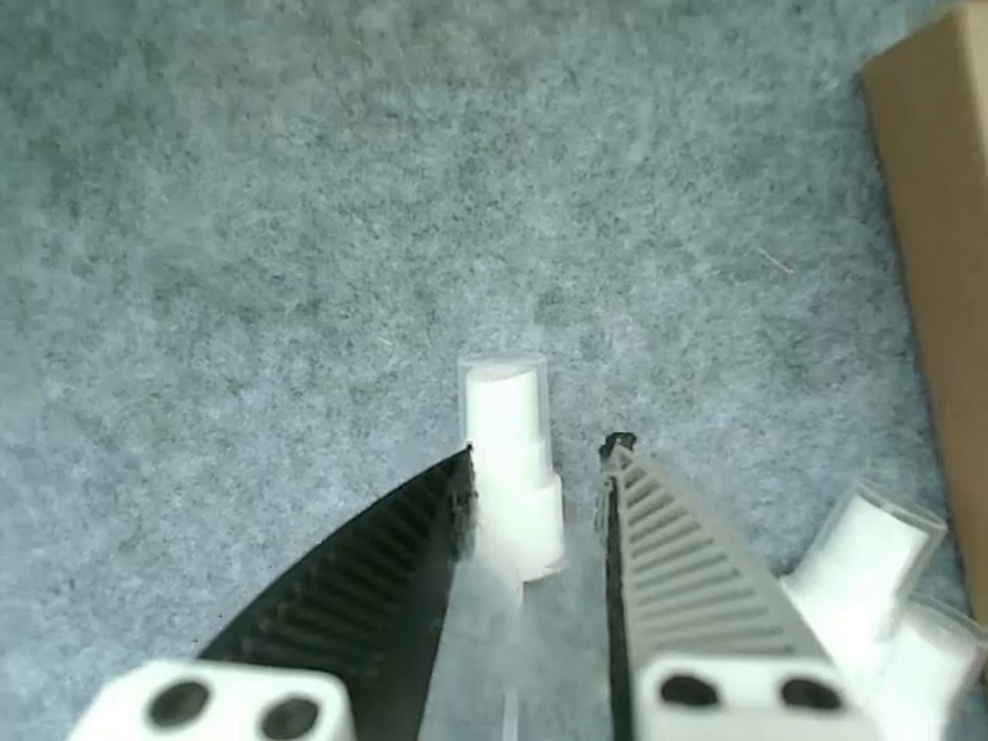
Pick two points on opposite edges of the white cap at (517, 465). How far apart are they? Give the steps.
Real size ≈ 1.4 cm
Endpoints: (474, 471), (549, 462)
Apparent size = √((549 - 474)² + (471 - 462)²) = 76 px
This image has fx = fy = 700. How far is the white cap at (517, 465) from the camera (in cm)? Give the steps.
Depth = focal length · real size / apparent size = 700 · 1.4 / 76 = 12.9 cm
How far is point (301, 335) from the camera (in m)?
0.15
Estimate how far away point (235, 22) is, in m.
0.14
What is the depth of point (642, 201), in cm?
13.6
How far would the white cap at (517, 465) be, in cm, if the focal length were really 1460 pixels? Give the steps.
Depth = focal length · real size / apparent size = 1460 · 1.4 / 76 = 26.9 cm
